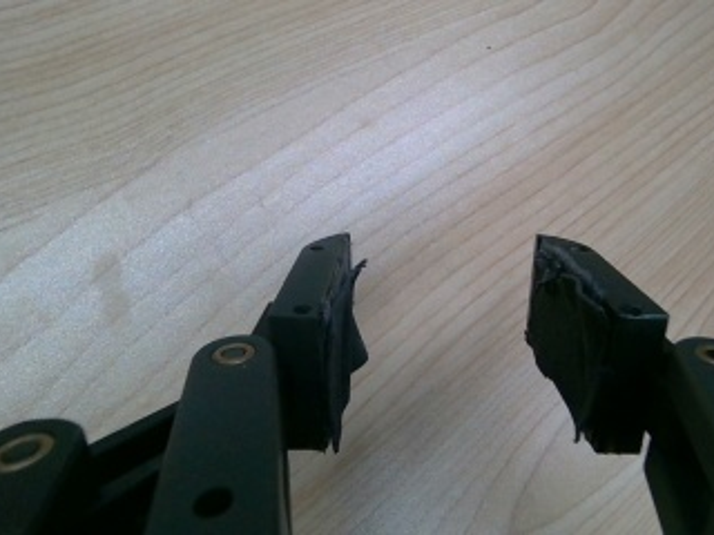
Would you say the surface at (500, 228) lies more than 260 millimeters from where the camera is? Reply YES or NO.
NO
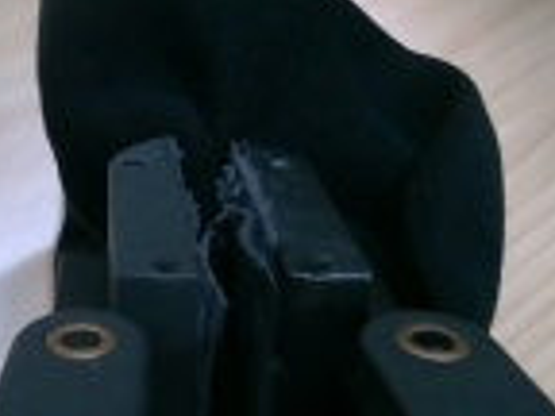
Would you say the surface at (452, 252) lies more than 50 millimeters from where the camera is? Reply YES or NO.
YES
